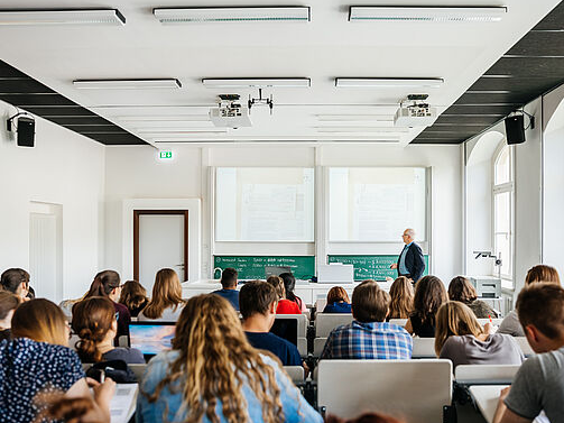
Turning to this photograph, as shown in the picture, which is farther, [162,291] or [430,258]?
[430,258]

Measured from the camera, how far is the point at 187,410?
1.71 metres

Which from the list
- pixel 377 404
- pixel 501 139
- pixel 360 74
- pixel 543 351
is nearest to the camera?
pixel 543 351

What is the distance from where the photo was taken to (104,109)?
724 cm

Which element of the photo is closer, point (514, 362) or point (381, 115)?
point (514, 362)

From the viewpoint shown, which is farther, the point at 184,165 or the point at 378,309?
the point at 184,165

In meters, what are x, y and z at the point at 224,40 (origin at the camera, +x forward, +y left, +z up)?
(4.63, 0.44, 1.31)

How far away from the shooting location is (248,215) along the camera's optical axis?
34.7ft

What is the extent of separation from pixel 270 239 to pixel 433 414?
311 inches

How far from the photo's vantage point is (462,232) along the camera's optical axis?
1044 cm

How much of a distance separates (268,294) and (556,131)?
17.0ft

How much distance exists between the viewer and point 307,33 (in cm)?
446

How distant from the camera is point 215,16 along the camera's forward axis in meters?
4.02

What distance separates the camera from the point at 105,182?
1090 cm

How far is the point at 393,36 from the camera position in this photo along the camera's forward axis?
14.9 ft

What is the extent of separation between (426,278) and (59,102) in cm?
515

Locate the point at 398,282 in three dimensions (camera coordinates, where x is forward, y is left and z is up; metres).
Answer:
(5.05, -0.97, -0.59)

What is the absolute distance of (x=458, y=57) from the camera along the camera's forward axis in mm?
5169

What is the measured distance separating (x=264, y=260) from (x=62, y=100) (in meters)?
4.64

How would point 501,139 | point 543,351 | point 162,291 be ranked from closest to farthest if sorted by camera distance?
point 543,351, point 162,291, point 501,139

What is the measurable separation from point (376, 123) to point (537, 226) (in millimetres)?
2441

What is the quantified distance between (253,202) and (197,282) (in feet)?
6.26

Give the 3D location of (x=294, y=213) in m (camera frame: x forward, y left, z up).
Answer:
(10.56, -0.22, -0.04)
